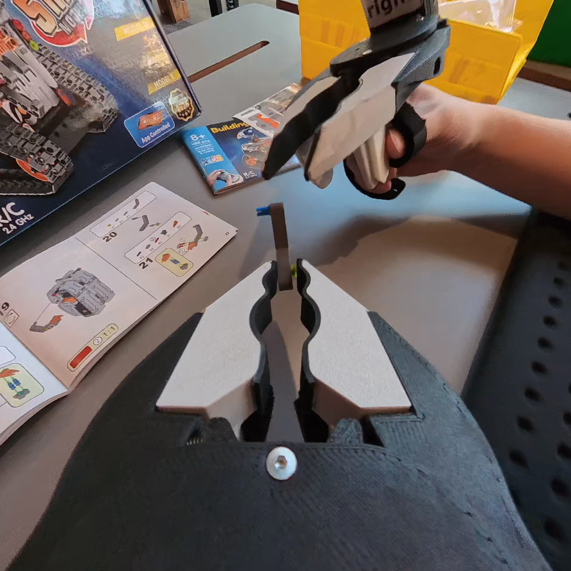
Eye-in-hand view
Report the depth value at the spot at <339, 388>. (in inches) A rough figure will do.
about 3 in

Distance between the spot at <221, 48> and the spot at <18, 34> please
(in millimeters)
about 376 mm

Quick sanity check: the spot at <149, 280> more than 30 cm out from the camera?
nope

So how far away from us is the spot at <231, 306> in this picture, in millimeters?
about 99 mm

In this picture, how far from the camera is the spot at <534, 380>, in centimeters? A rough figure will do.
about 17 cm

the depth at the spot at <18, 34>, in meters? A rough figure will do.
about 0.20 m

